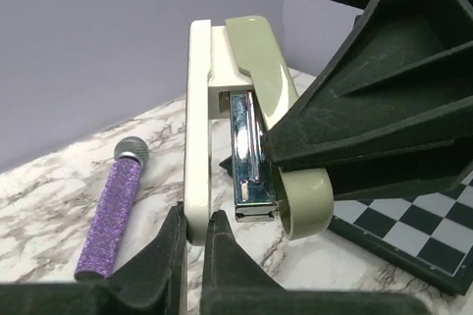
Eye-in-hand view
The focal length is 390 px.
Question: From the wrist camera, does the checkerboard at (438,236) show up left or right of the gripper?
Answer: right

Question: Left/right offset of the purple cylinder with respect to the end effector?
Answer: 4.6 inches left, more or less.

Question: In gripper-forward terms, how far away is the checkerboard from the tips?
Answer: 4.9 inches or so.

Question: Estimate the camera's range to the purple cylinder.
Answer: Looks like 17.3 inches.

